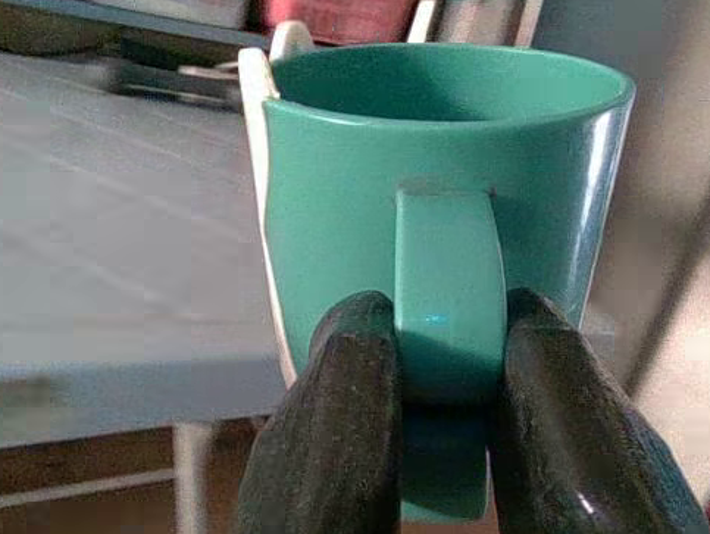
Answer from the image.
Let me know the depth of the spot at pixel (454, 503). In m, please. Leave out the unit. 0.086
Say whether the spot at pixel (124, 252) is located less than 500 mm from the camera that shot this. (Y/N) Y
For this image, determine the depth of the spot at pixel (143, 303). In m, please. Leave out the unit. 0.327
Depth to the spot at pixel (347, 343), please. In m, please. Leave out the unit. 0.072
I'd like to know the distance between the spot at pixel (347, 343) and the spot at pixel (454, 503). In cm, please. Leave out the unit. 3.2
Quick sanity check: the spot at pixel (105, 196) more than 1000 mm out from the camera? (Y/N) N
